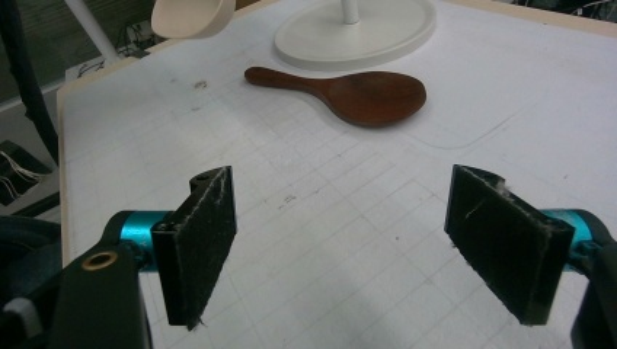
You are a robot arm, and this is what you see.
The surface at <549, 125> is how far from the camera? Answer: Around 23.9 cm.
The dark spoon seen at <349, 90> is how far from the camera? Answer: Around 30.1 cm.
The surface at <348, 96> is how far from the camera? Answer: Around 29.6 cm.
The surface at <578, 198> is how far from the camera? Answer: Around 19.4 cm.
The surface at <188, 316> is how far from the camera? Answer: Around 6.8 cm.
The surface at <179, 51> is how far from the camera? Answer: Around 49.6 cm.
